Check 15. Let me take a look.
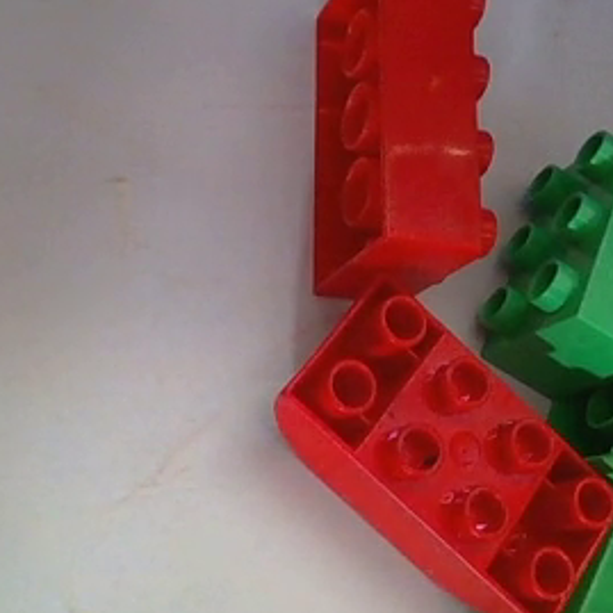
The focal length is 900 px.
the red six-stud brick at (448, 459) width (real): 0.035 metres.
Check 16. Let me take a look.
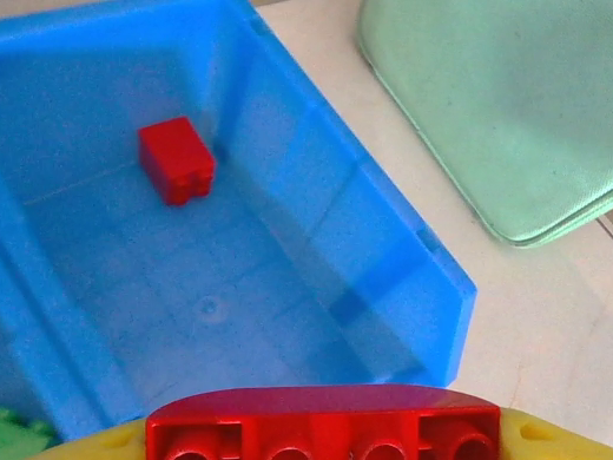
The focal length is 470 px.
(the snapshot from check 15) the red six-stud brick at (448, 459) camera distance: 0.157 metres.
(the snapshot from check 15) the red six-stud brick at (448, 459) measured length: 0.061 metres.
